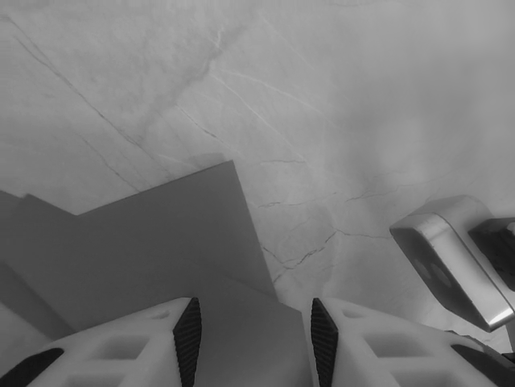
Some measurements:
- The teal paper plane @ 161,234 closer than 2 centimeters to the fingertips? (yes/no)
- no
